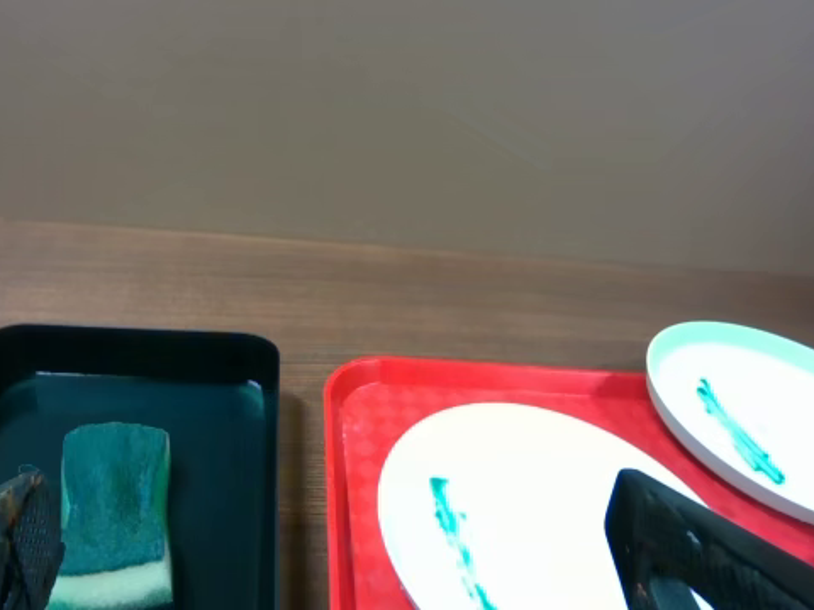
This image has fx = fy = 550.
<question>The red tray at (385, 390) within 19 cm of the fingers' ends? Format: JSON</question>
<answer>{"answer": false}</answer>
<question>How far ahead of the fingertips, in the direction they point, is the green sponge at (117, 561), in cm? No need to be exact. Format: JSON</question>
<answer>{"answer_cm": 9}</answer>
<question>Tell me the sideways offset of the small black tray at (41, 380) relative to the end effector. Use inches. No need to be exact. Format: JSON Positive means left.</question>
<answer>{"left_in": 8}</answer>
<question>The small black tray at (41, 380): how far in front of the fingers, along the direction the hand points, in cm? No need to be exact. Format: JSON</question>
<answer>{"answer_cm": 23}</answer>
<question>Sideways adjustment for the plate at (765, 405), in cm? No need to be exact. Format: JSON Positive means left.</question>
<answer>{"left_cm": -32}</answer>
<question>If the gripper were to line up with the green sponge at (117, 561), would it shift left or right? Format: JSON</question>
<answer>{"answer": "left"}</answer>
